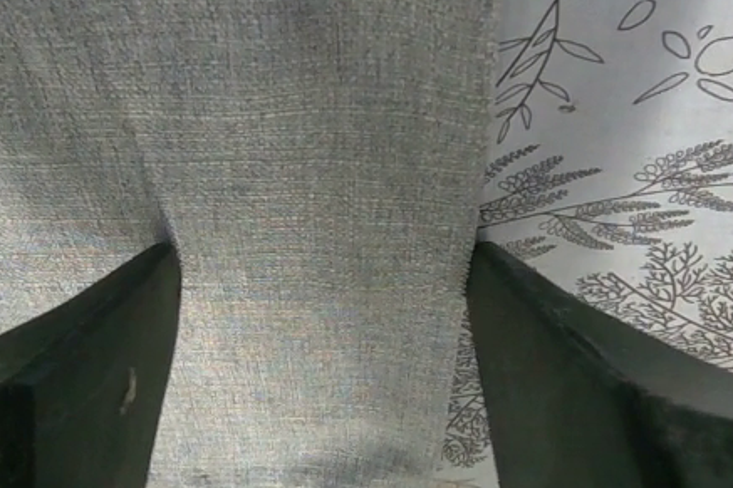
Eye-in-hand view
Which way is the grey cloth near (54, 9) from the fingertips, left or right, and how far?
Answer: Left by 40 millimetres.
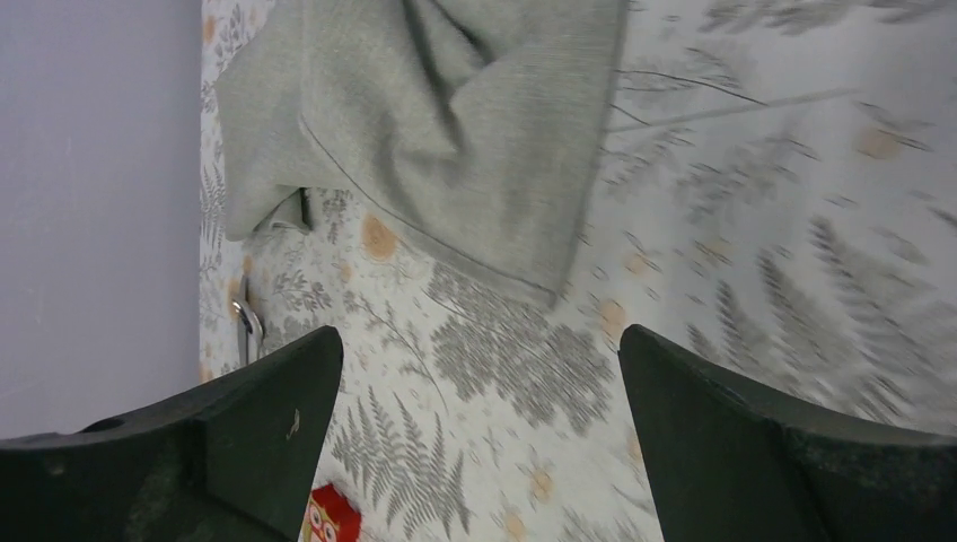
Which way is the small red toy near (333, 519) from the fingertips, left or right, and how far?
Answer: Left by 112 millimetres.
